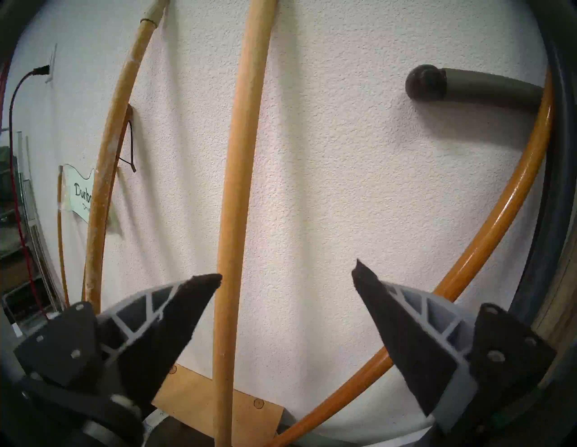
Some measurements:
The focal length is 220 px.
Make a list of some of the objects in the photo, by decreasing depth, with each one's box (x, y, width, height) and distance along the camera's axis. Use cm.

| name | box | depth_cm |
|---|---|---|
| wooden board | [152, 365, 132, 82] | 50.6 |
| white paper sign | [61, 164, 33, 59] | 48.6 |
| wooden pole | [85, 0, 82, 314] | 27.4 |
| wooden pole | [213, 0, 63, 447] | 22.8 |

